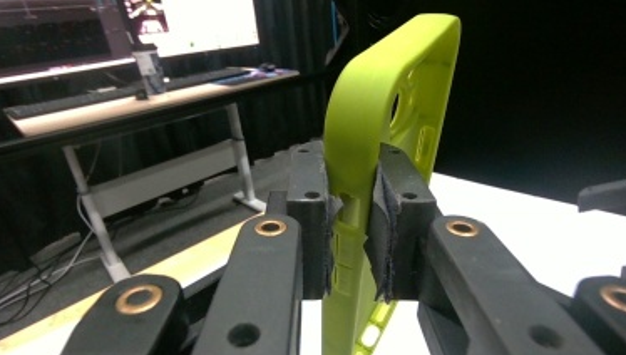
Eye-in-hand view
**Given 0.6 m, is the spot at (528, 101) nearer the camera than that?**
No

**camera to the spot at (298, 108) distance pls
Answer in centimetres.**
About 268.1 cm

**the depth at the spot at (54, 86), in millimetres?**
About 1468 mm

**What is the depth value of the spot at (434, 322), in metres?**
About 0.076 m

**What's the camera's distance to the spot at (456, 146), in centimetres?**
About 126.5 cm

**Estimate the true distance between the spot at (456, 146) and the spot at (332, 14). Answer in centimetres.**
About 178.5 cm

